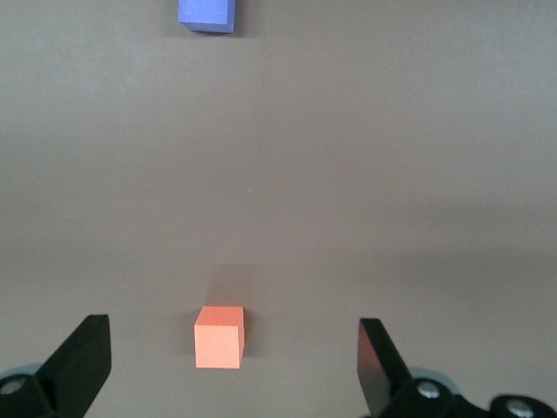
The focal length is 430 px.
Operator: How far should the jaws open to grab the orange block located at (220, 324) in centimeters? Tell me briefly.
Robot: Around 7 cm across.
Operator: How far into the scene is the orange block located at (220, 324), counting from the camera in centimeters? Tell me briefly.
Robot: About 58 cm.
